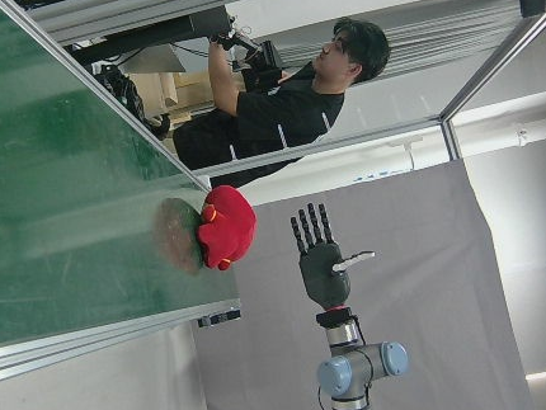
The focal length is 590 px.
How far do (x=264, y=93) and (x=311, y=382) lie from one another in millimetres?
1057

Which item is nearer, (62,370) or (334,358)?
(62,370)

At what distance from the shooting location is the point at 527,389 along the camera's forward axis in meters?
1.791

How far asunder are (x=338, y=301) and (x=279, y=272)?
16.75 inches

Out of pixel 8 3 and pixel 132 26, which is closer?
pixel 8 3

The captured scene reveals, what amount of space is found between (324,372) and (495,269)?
75.9 centimetres

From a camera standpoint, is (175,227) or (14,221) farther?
(175,227)

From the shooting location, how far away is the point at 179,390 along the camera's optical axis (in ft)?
5.135

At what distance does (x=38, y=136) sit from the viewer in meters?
0.450

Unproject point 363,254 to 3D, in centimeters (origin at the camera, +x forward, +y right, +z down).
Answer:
(150.1, 22.5, 12.3)

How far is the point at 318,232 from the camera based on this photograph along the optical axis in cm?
154.5

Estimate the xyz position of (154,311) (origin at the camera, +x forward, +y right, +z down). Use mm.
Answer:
(715, -145, 130)

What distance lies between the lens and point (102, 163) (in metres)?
0.612

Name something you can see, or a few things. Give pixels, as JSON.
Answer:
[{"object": "toy", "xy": [226, 229]}]

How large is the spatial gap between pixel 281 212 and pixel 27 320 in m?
1.548

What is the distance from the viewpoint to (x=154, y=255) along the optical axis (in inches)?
30.16

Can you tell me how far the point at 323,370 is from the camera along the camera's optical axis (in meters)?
1.339

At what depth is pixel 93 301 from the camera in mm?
506
